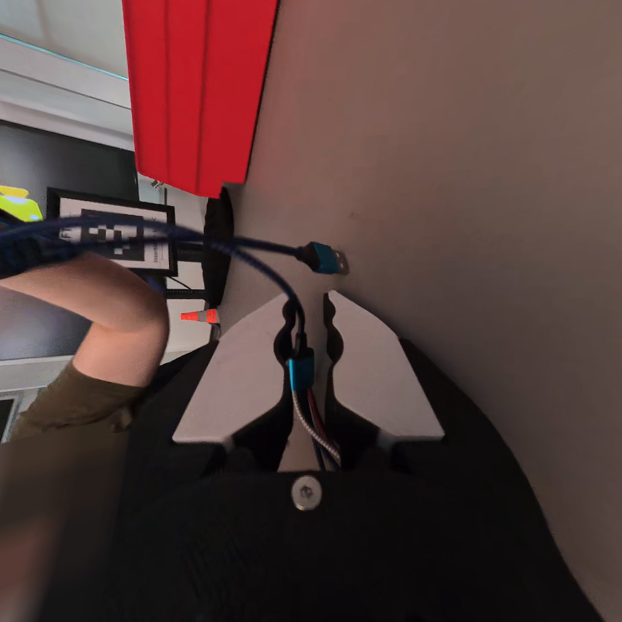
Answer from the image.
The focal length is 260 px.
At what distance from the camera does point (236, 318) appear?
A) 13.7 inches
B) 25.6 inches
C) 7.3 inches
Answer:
A
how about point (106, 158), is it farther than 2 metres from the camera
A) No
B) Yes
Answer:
A
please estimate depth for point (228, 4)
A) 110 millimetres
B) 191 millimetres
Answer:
B
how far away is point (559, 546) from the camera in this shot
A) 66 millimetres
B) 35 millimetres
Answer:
A
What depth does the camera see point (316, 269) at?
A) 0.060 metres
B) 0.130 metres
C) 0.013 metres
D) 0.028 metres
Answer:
B
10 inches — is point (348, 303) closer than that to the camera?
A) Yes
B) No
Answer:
A
